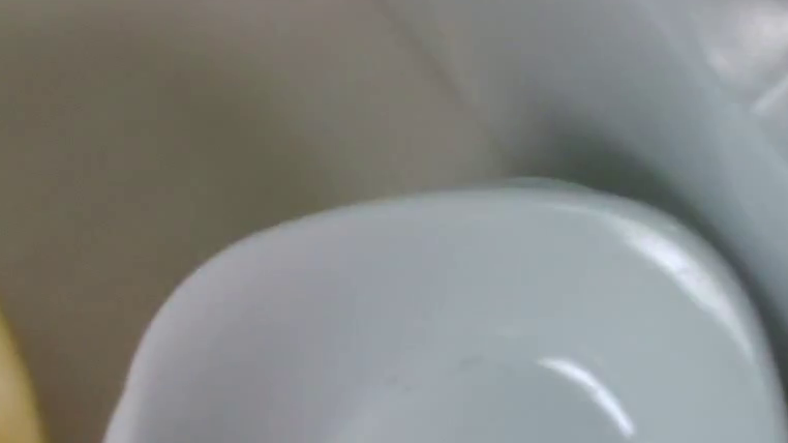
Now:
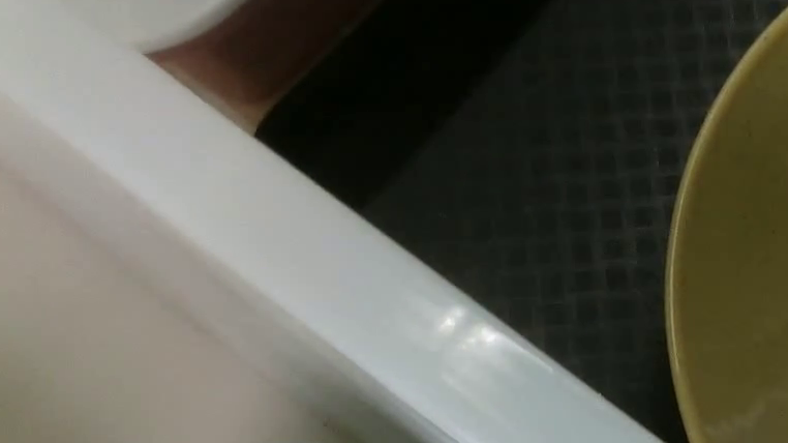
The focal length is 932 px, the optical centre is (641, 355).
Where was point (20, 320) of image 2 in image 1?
[246, 43]
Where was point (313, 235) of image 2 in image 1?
out of view
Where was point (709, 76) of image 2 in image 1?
out of view
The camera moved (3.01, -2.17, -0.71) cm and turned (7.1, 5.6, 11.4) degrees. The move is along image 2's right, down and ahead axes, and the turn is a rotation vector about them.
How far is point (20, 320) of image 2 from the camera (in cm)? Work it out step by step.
Same point in image 1: (246, 43)
Lens distortion: small
Corrected for the turn = (246, 43) rotated by (-7.1, -5.6, -11.4) degrees = (102, 248)
Disparity in x = 102 − 20 = 82 px
Pixels from centre = 102 − 641 = -539 px
Depth = (focal length × move right − pixels from centre × move ahead) ÷ disparity = (932 × 3.01 − (-539) × (-0.71)) ÷ 82 = (2805.32 − 382.69) ÷ 82 = 2422.63 ÷ 82 = 29.5 cm
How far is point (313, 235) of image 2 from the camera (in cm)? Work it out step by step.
Same point in image 1: out of view, so can't triangulate
Estimated depth ≈ 15.9 cm
